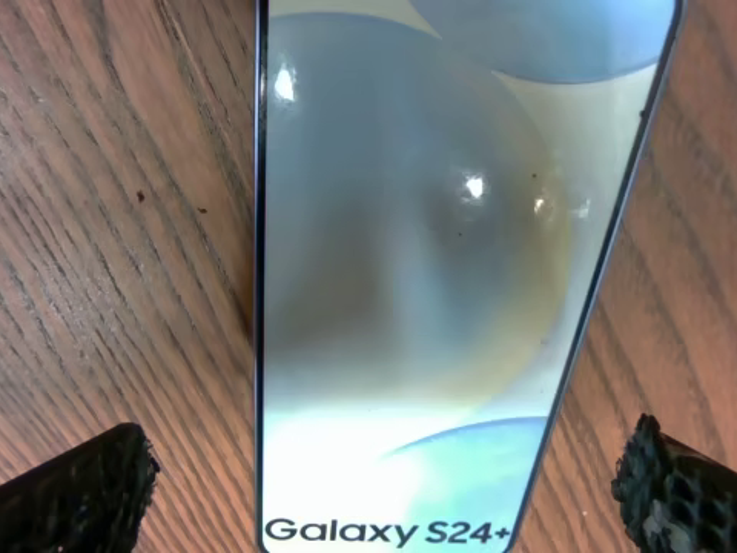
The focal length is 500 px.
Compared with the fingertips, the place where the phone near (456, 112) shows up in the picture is higher.
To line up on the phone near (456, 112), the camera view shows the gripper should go up.
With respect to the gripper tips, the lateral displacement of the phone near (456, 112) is 13 millimetres to the right.
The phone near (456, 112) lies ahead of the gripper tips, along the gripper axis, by 27 millimetres.
